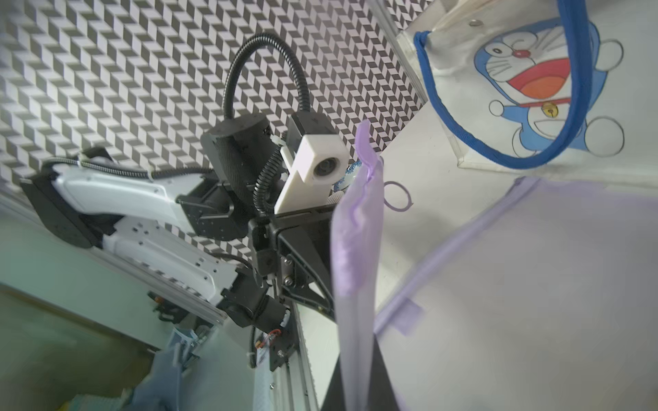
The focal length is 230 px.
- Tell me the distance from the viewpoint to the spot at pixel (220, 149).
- About 206 mm
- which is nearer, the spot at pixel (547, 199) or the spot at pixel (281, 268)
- The spot at pixel (281, 268)
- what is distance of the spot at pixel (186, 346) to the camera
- About 641 mm
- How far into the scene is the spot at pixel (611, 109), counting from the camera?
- About 209 mm
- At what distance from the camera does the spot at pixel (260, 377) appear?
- About 418 mm
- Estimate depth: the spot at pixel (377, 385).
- About 65 mm
